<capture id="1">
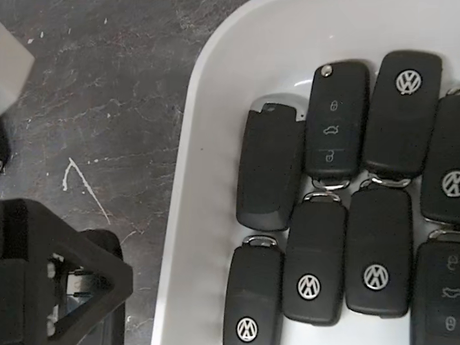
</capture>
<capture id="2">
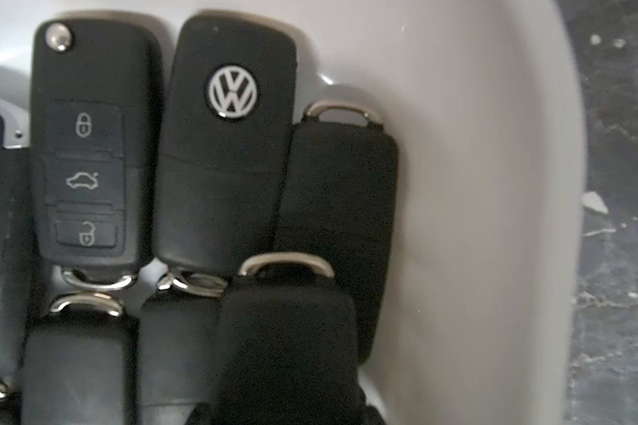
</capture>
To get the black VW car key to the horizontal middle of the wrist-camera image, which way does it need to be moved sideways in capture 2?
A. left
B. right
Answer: B. right
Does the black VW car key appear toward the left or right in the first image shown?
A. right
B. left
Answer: A. right
